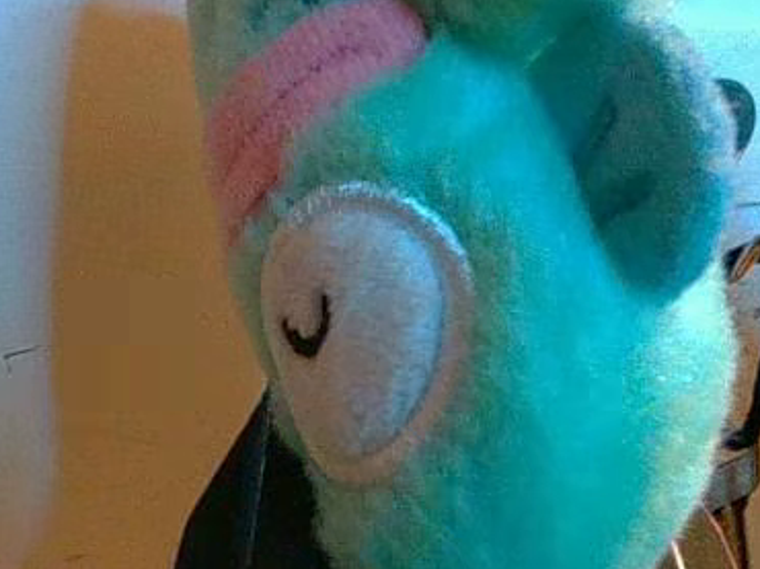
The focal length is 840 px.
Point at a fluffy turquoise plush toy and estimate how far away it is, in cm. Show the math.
Location: (471, 153)
Endpoints: (231, 265), (727, 190)
Span in pixels = sqrt((727 - 231)**2 + (265 - 190)**2) = 502 px
True span ~ 3.8 cm
Distance from the camera = focal length * true span / span in pixels = 840 * 3.8 / 502 = 6.4 cm
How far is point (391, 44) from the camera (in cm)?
6.7
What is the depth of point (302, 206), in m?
0.064
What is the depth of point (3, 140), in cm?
12.2
